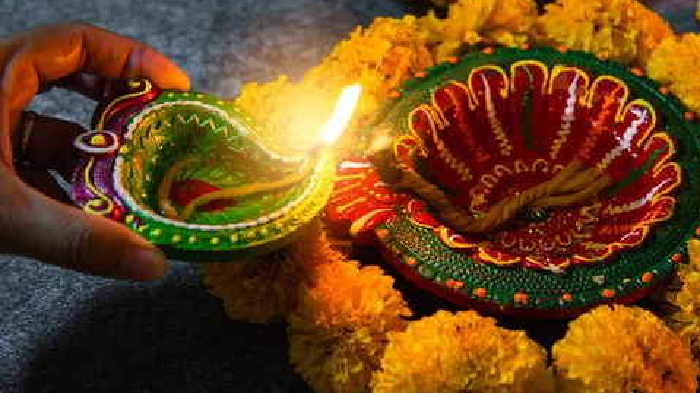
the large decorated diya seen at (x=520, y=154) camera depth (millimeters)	514
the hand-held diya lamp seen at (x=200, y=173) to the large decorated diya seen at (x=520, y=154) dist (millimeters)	114
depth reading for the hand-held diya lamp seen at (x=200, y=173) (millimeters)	469
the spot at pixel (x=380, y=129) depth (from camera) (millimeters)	493
